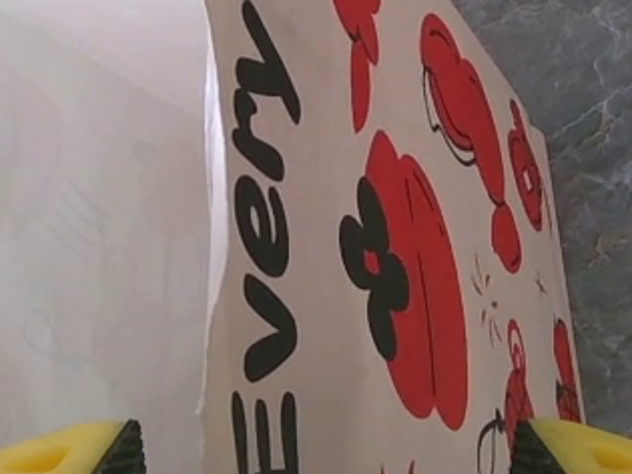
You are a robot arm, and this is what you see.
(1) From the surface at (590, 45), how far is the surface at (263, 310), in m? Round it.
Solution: 0.28
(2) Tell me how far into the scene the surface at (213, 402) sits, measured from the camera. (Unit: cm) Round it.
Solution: 8
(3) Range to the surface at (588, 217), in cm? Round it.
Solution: 32
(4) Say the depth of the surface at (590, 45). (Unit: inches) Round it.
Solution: 13
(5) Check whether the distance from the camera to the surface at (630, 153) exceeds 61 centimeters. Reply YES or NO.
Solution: NO
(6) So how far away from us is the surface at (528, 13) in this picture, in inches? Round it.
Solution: 14
